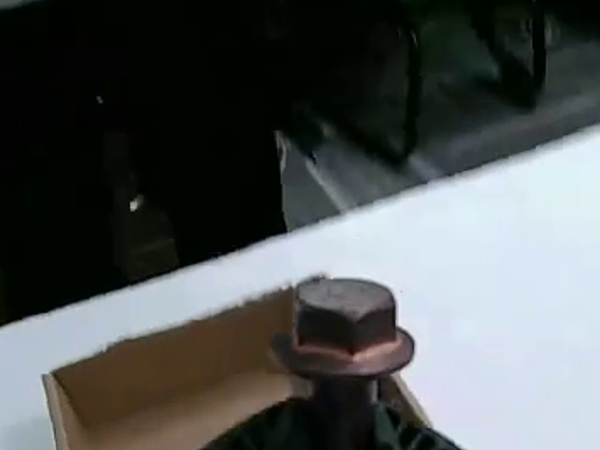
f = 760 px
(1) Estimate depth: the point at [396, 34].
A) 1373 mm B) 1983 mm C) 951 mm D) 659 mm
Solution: B
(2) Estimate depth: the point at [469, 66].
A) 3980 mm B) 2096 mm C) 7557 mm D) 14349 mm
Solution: B
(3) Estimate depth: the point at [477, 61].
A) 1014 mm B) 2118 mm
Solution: B
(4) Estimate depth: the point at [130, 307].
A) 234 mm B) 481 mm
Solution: B
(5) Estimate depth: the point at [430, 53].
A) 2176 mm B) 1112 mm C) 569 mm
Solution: A
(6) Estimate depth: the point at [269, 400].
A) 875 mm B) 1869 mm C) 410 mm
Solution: C
